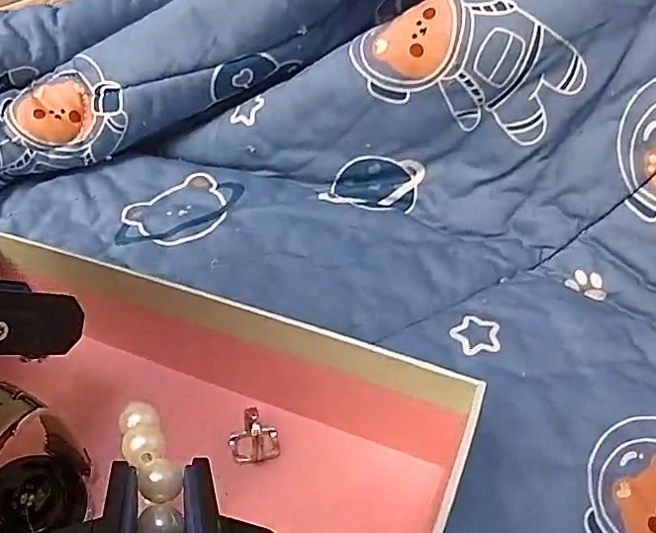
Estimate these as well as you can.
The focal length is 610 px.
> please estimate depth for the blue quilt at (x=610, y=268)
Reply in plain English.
The blue quilt at (x=610, y=268) sits about 279 millimetres away.
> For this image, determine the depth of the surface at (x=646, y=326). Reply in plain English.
It's roughly 261 millimetres from the lens.
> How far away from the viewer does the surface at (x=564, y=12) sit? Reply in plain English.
Around 250 millimetres.
